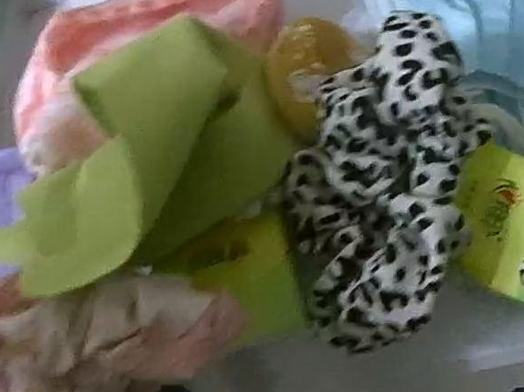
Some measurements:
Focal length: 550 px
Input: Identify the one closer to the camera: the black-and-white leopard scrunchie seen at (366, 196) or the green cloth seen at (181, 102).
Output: The green cloth
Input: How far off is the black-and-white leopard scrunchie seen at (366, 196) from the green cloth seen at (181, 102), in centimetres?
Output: ~5.7 cm
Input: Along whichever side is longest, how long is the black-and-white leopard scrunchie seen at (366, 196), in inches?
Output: ~3.7 in
